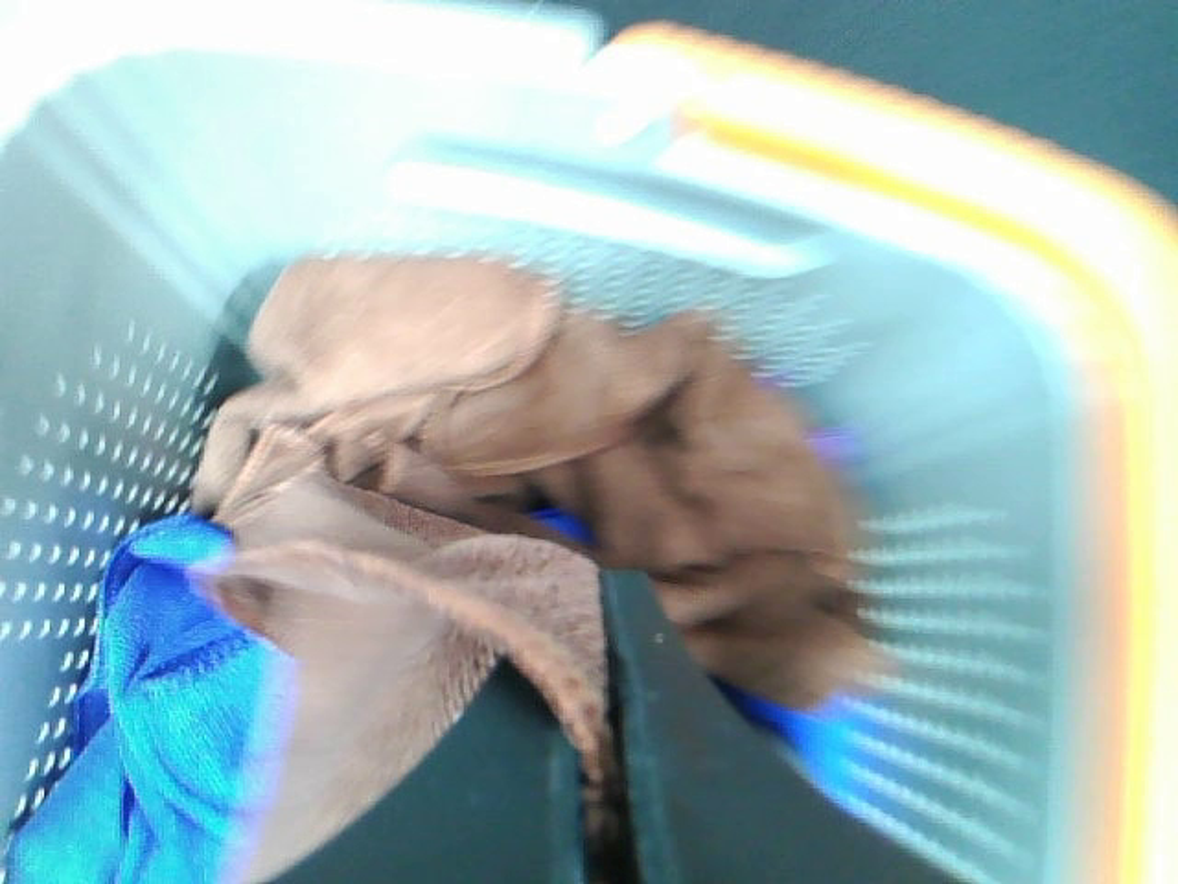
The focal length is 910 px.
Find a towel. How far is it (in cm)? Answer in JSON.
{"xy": [645, 433], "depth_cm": 30.9}
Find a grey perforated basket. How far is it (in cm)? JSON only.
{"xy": [166, 179], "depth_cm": 23.1}
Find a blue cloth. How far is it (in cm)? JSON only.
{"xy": [177, 713], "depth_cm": 26.1}
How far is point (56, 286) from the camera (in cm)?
21.4
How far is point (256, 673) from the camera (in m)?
0.269
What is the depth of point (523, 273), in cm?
28.5
